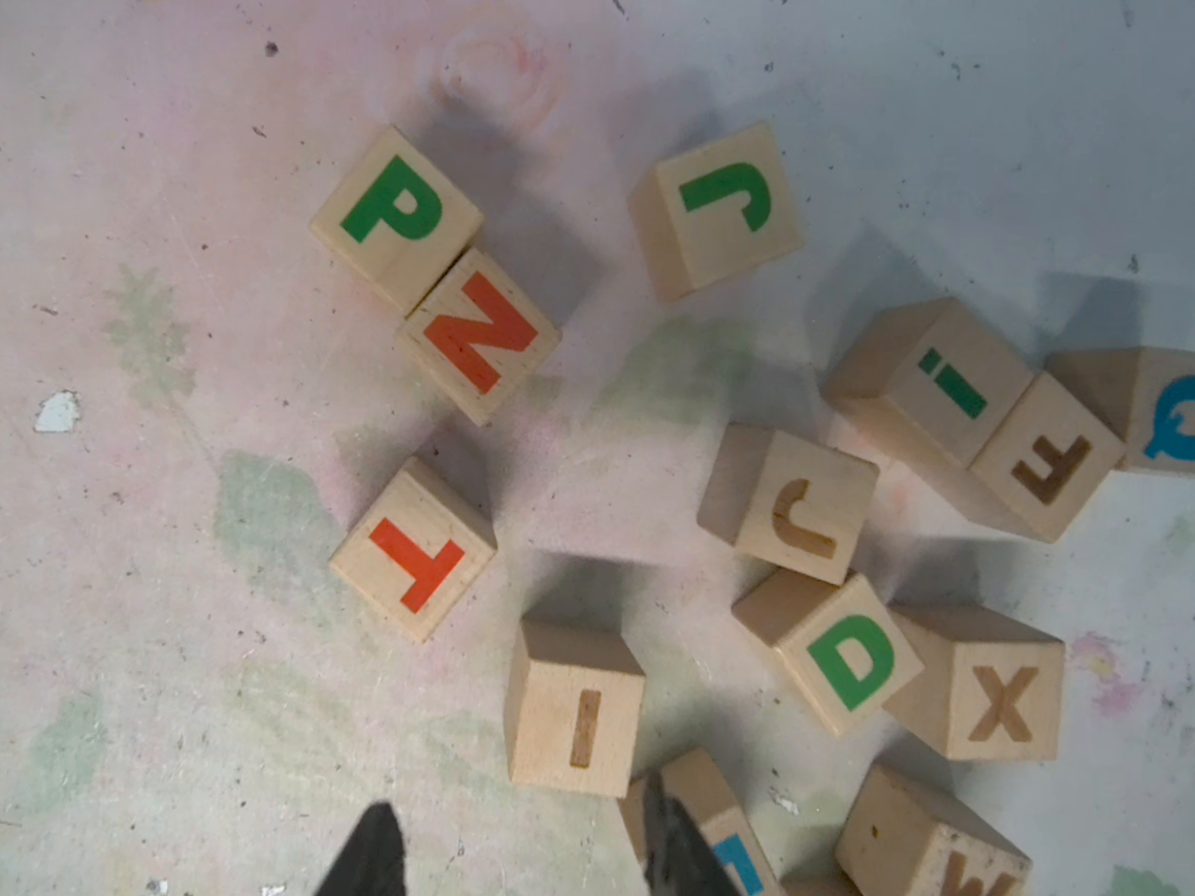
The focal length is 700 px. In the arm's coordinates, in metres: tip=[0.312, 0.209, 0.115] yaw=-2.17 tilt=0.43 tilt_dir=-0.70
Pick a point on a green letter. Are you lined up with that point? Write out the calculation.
Green letter: pixel (397, 180)
Where the gripper would land: (490, 604)
Error right in the picture ≈ -0.023 m
Error up in the picture ≈ 0.101 m
Picture right, in the arm's axes = (cos(yaw), sin(yaw)) = (cos(-2.17), sin(-2.17)) = (-0.564, -0.826)
Picture up, in the arm's axes = (-sin(yaw), cos(yaw)) = (0.826, -0.564)
Move = error right · picture right + error up · picture up = -0.023 · (-0.564, -0.826) + 0.101 · (0.826, -0.564) = (0.096, -0.038) m
Goal = tip + move = (0.312, 0.209) + (0.096, -0.038) = (0.408, 0.171) m
Distance to move = √(0.096² + (-0.038)²) = 0.103 m
Lined up (within 0.02 m)? 0.103 ≥ 0.02, so no
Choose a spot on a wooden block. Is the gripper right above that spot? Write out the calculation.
Wooden block: pixel (714, 200)
Where the gripper would land: (490, 604)
Error right in the picture ≈ 0.052 m
Error up in the picture ≈ 0.098 m
Picture right, in the arm's axes = (cos(yaw), sin(yaw)) = (cos(-2.17), sin(-2.17)) = (-0.564, -0.826)
Picture up, in the arm's axes = (-sin(yaw), cos(yaw)) = (0.826, -0.564)
Move = error right · picture right + error up · picture up = 0.052 · (-0.564, -0.826) + 0.098 · (0.826, -0.564) = (0.052, -0.098) m
Goal = tip + move = (0.312, 0.209) + (0.052, -0.098) = (0.364, 0.111) m
Distance to move = √(0.052² + (-0.098)²) = 0.111 m
Lined up (within 0.02 m)? 0.111 ≥ 0.02, so no
